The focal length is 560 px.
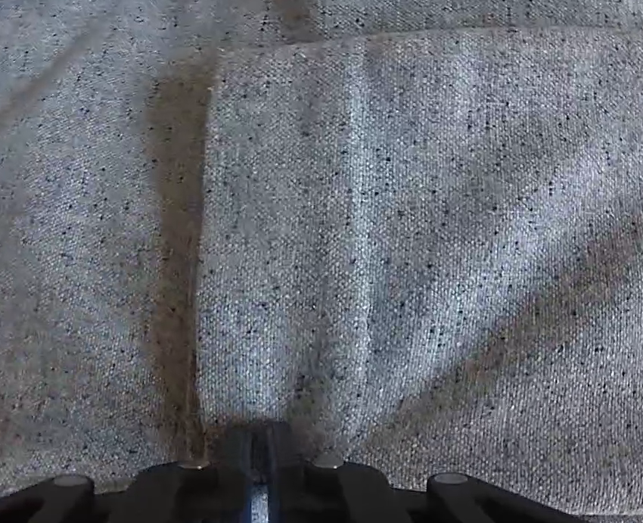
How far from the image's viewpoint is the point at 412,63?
0.174 m

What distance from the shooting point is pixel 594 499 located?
12.1cm

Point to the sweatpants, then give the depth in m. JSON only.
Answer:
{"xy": [321, 228], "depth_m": 0.158}

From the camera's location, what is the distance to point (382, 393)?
139 mm

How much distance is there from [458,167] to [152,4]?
5.51 inches

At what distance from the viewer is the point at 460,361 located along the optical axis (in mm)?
147

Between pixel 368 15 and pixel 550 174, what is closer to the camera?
pixel 550 174

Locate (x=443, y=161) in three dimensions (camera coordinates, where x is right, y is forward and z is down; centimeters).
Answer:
(3.5, 15.7, -2.8)

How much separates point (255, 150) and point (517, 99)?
0.273 ft

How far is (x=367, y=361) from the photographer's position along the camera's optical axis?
142 millimetres

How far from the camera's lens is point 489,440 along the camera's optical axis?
13.0 centimetres

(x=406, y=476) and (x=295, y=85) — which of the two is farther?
(x=295, y=85)

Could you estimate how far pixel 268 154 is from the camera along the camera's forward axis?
0.168 m

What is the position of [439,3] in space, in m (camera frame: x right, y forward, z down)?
(0.044, 0.185, -0.092)

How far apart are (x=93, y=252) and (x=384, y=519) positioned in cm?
13.1

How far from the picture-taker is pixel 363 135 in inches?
6.25
